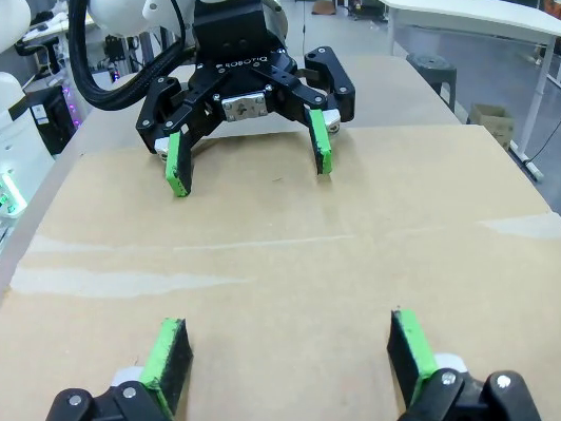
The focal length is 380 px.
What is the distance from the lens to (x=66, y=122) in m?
1.86

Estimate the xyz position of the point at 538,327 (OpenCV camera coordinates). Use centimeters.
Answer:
(12.0, 5.4, 14.2)

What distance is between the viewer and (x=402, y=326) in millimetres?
120

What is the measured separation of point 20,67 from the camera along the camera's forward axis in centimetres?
302.2

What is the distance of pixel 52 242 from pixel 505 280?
25.7 cm

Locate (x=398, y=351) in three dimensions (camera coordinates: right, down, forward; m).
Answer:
(0.041, 0.049, 0.123)

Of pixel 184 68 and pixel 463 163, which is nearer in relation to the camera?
pixel 463 163

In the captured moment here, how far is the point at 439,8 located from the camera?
121.3cm

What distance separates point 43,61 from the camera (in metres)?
3.25

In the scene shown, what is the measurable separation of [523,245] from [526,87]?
3434 millimetres

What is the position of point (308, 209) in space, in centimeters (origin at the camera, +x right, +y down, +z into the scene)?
(1.6, -0.1, 22.3)

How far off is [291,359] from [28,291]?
145 millimetres

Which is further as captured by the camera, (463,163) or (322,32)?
(322,32)

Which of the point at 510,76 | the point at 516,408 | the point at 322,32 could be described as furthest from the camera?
the point at 322,32

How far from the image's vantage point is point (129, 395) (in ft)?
0.30

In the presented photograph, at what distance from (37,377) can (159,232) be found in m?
0.10

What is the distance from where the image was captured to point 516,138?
2.06 metres

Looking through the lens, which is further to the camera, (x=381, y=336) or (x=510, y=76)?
(x=510, y=76)

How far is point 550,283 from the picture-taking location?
15.9 cm

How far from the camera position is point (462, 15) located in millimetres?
1218

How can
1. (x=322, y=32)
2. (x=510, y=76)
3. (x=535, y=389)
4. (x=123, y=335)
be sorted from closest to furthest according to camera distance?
(x=535, y=389) → (x=123, y=335) → (x=510, y=76) → (x=322, y=32)

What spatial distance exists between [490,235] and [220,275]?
0.481 feet

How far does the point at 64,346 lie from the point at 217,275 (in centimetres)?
8.2
